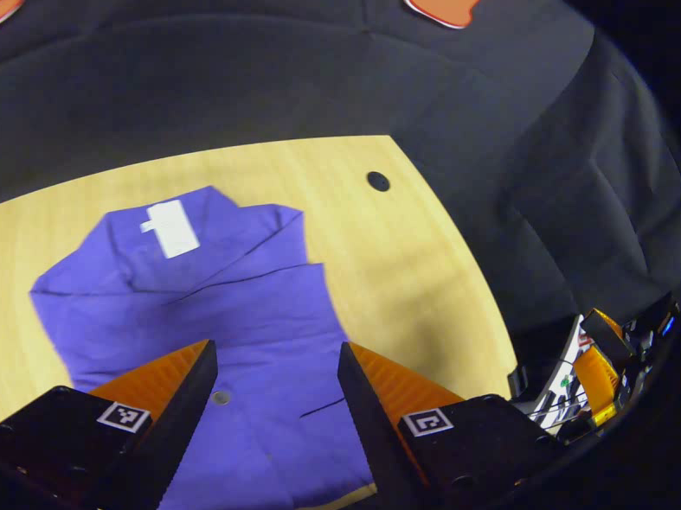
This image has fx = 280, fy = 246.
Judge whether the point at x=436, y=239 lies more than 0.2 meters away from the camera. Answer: Yes
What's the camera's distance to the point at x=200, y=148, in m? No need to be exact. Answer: 0.42 meters
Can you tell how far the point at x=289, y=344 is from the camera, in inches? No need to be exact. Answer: 14 inches
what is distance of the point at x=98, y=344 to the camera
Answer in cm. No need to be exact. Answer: 24 centimeters
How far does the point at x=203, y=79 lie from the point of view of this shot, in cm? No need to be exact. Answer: 25 centimeters
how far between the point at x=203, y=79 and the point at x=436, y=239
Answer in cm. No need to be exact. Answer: 54 centimeters
